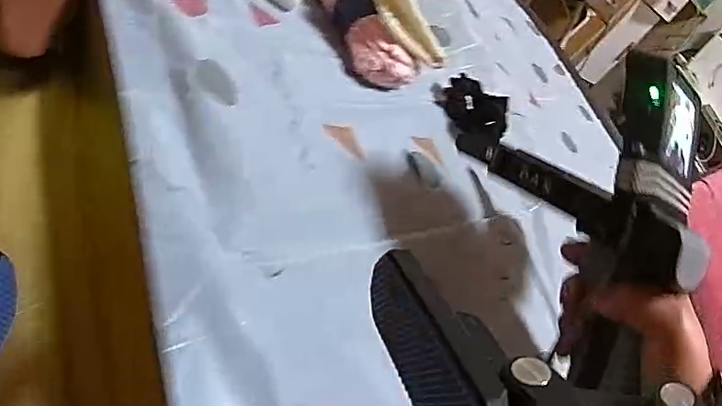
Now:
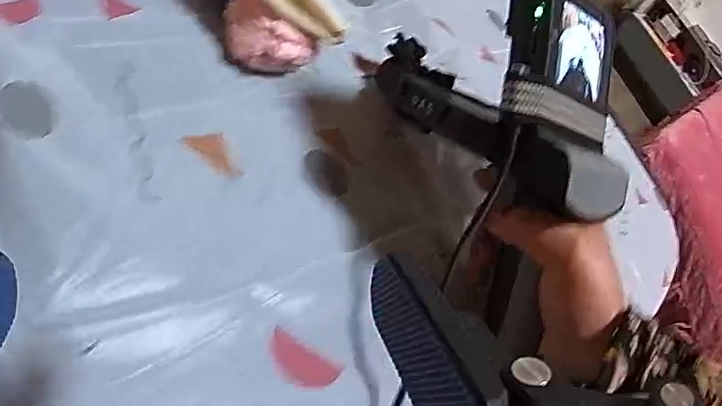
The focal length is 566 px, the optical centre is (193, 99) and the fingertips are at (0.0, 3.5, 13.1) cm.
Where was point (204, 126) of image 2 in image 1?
[339, 119]
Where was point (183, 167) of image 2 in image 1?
[327, 147]
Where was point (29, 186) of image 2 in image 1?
[224, 142]
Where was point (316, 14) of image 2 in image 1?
[424, 43]
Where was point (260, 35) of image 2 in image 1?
[379, 54]
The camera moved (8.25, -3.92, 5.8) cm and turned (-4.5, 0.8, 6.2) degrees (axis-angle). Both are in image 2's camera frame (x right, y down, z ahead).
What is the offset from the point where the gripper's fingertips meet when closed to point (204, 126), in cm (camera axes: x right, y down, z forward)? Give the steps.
In image 1: (339, 119)
Lens distortion: small
Without the rotation = (339, 119) rotated by (4.5, -0.8, -6.2) degrees = (330, 59)
Disparity in x = 330 − 204 = 126 px
Pixels from centre = 330 − 193 = 137 px
Depth = (focal length × move right − pixels from centre × move ahead) ÷ disparity = (566 × 8.25 − 137 × 5.8) ÷ 126 = (4669.5 − 794.6) ÷ 126 = 3874.9 ÷ 126 = 30.8 cm
Right of the camera = (x − centre x) × depth ÷ focal length = (204 − 193) × 30.8 ÷ 566 = 0.6 cm
Down from the camera = (y − centre y) × depth ÷ focal length = (126 − 99) × 30.8 ÷ 566 = 1.5 cm
From the fingertips = (right, down, depth) − fingertips = (0.6, 1.5, 30.8) − (0.0, 3.5, 13.1) = (0.6, -2.0, 17.7) cm
Would closing now pinch that exact spot? no
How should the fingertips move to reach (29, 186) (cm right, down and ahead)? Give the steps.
In image 1: (224, 142)
Lens distortion: small
Without the rotation = (224, 142) rotated by (4.5, -0.8, -6.2) degrees = (218, 94)
Disparity in x = 218 − 29 = 189 px
Pixels from centre = 218 − 193 = 25 px
Depth = (focal length × move right − pixels from centre × move ahead) ÷ disparity = (566 × 8.25 − 25 × 5.8) ÷ 189 = (4669.5 − 145) ÷ 189 = 4524.5 ÷ 189 = 23.9 cm
Right of the camera ≈ -7.2 cm
Down from the camera ≈ 3.8 cm
From the fingertips = (right, down, depth) − fingertips = (-7.2, 3.8, 23.9) − (0.0, 3.5, 13.1) = (-7.2, 0.3, 10.8) cm
Would closing now pinch that exact spot? no
